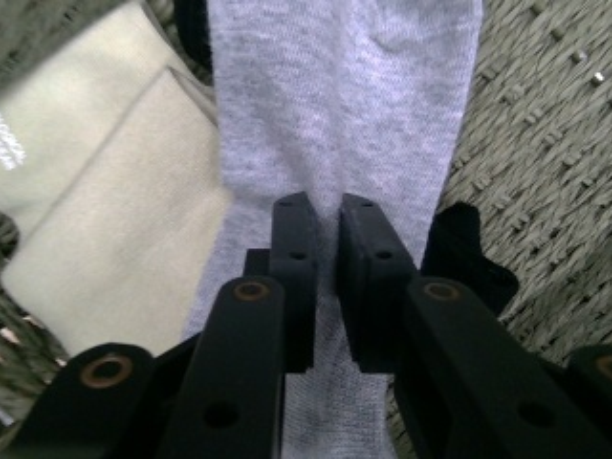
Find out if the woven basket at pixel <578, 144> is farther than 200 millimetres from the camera No
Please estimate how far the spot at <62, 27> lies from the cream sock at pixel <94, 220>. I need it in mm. Roughly 71 millimetres
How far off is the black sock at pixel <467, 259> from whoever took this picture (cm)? Roughly 11.8 centimetres
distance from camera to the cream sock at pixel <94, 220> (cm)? Roughly 11.1 centimetres
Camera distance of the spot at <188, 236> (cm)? Roughly 11.6 centimetres
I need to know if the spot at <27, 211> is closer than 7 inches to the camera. Yes
